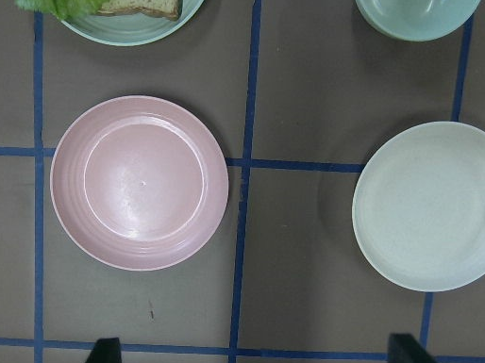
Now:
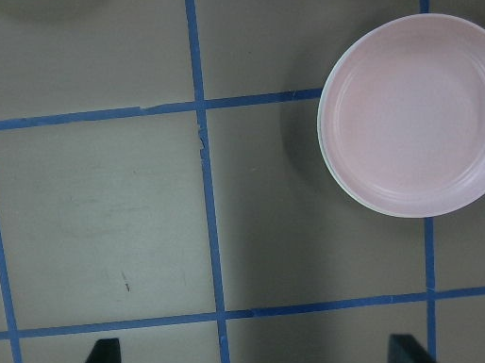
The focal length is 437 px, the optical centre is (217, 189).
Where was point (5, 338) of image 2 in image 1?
[30, 345]
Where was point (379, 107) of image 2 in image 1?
[403, 190]
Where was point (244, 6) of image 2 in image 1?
[301, 83]
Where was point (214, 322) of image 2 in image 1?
[225, 357]
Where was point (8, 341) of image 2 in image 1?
[32, 349]
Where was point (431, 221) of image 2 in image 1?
[431, 295]
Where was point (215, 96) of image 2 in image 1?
[261, 157]
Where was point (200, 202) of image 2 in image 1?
[231, 248]
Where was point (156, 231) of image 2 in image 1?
[187, 268]
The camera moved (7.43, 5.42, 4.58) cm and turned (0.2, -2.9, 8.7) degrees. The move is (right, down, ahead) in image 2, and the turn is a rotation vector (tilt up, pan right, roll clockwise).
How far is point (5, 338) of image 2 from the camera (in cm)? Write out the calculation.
In image 1: (30, 345)
Lens distortion: small
Corrected for the turn = (30, 345) rotated by (-0.2, 2.9, -8.7) degrees = (80, 368)
Shift in x = 80 - 5 = 75 px
Pixels from centre = 80 - 217 = -137 px
Depth = (focal length · move right - pixels from centre · move ahead) / shift = (437 · 7.43 - (-137) · 4.58) / 75 = (3246.91 - (-627.46)) / 75 = 3874.37 / 75 = 51.7 cm
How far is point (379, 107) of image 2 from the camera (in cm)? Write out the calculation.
In image 1: (403, 190)
Lens distortion: small
Corrected for the turn = (403, 190) rotated by (-0.2, 2.9, -8.7) degrees = (428, 161)
Shift in y = 161 - 107 = 54 px
Pixels from centre = 161 - 189 = -28 px
Depth = (focal length · move down - pixels from centre · move ahead) / shift = (437 · 5.42 - (-28) · 4.58) / 54 = (2368.54 - (-128.24)) / 54 = 2496.78 / 54 = 46.2 cm
